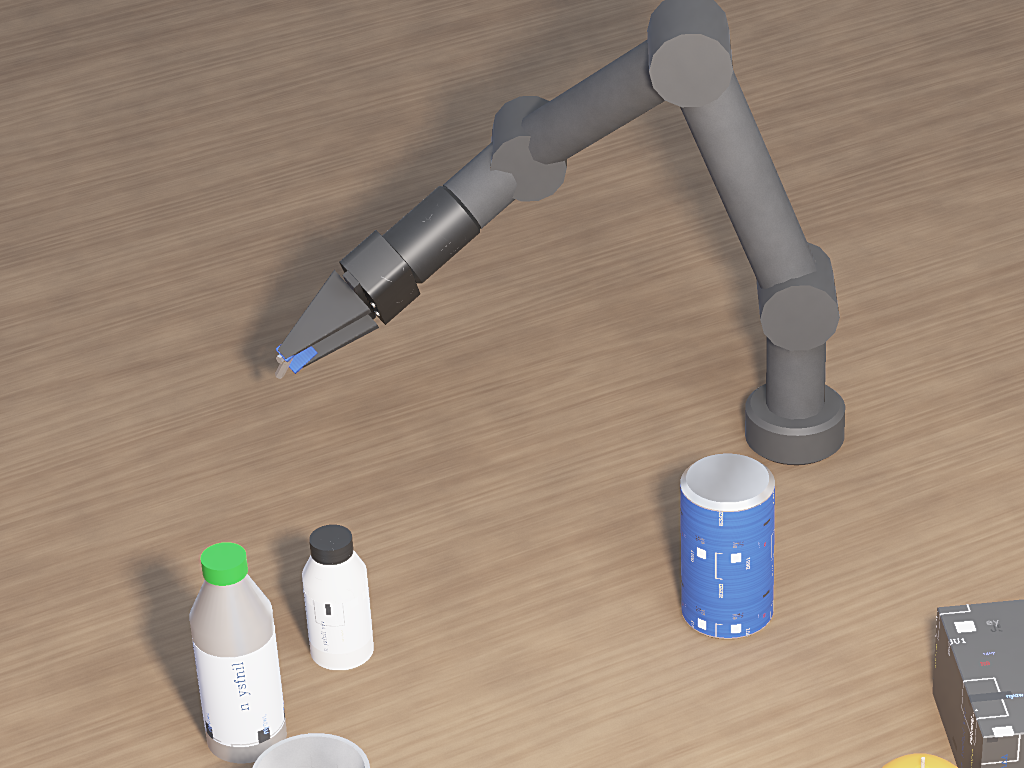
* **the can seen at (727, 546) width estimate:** 0.06 metres
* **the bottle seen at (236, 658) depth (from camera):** 1.82 metres
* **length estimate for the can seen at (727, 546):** 0.13 metres
